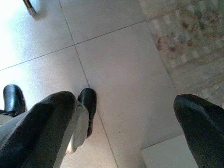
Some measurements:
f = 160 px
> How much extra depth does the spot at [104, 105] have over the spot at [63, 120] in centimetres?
54.3
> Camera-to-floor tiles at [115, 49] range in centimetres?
63.1
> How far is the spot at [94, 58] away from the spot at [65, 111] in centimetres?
55.2
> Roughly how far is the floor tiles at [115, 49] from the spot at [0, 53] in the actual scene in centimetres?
45.5
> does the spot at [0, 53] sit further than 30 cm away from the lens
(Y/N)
Y
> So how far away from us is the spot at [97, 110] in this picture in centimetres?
62.7
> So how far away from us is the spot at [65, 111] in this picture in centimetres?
8.8
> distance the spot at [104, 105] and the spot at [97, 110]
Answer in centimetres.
3.4
